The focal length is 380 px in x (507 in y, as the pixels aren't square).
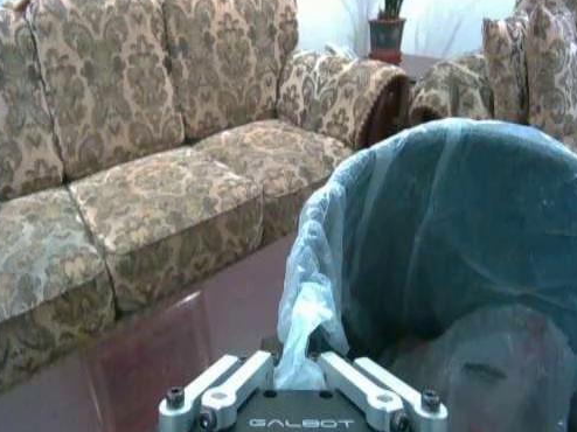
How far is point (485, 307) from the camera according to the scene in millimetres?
293

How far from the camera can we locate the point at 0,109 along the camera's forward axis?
1.366m

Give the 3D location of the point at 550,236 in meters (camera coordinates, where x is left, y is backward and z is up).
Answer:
(-0.177, -0.265, -0.010)

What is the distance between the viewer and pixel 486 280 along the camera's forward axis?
289 millimetres

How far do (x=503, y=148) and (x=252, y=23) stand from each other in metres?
1.858

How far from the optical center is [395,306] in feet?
1.011

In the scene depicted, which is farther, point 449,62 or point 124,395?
point 449,62

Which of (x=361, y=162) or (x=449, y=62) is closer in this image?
(x=361, y=162)

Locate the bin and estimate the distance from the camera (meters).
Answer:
[474,241], 0.287 meters

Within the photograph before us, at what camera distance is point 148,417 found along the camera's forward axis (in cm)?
63.4

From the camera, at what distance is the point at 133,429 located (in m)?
0.617

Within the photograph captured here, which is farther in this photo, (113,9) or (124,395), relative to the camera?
(113,9)

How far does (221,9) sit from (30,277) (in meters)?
1.272

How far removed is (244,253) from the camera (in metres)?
1.418

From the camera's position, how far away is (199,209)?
1.287 metres

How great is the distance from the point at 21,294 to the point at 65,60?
0.821 meters

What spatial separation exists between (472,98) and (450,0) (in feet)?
6.508

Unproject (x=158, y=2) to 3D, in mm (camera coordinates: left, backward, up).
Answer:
(600, -1711, 732)
